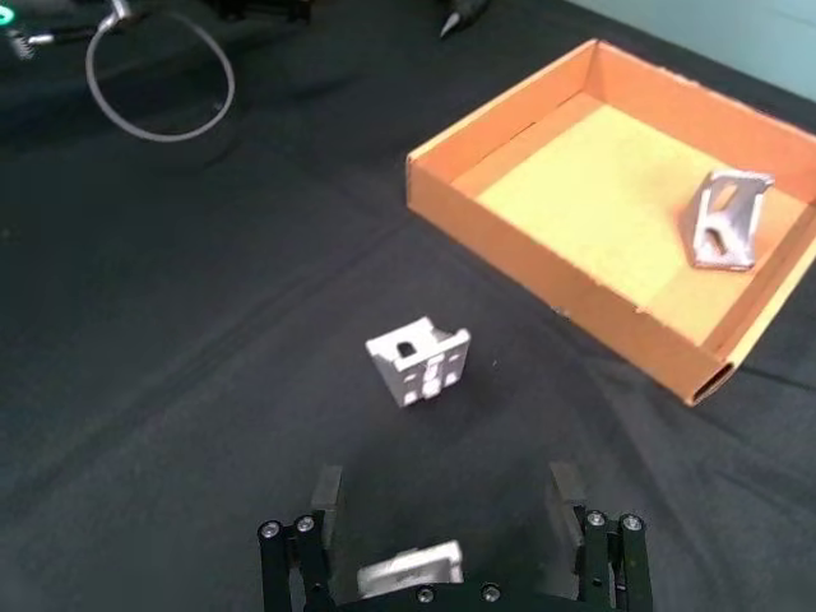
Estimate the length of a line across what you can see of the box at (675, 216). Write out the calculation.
True size ≈ 20.2 cm
Edges: (502, 94), (788, 296)
Size in pixels = √((788 − 502)² + (296 − 94)²) = 350 px
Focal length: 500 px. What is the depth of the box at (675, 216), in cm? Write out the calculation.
Depth = focal length × true size ÷ size in pixels = 500 × 20.2 ÷ 350 = 28.9 cm
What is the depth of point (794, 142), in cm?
32.2
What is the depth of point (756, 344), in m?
0.27
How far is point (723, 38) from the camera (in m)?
0.66
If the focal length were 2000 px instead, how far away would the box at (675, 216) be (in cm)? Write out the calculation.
Depth = focal length × true size ÷ size in pixels = 2000 × 20.2 ÷ 350 = 115.4 cm
